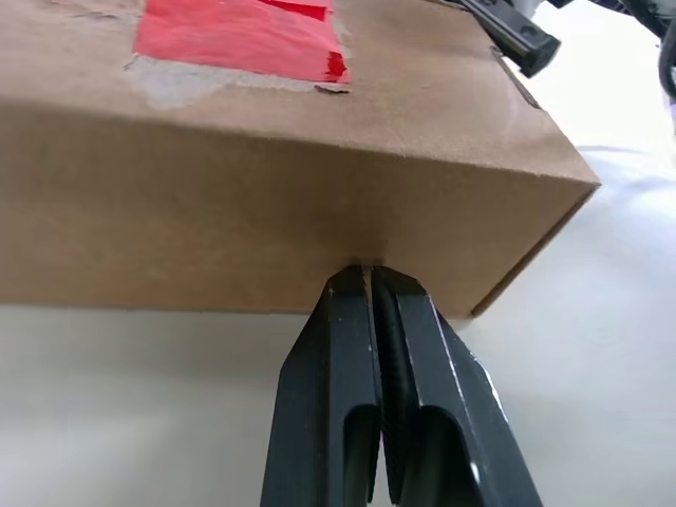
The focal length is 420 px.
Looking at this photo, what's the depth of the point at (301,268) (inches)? approximately 3.7 in
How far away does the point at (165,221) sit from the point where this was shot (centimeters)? approximately 7.7 cm
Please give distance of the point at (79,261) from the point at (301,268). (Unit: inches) approximately 1.8 in
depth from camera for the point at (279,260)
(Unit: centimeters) approximately 9.0 cm
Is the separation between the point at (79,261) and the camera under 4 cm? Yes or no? no
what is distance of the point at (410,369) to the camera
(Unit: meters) approximately 0.062 m
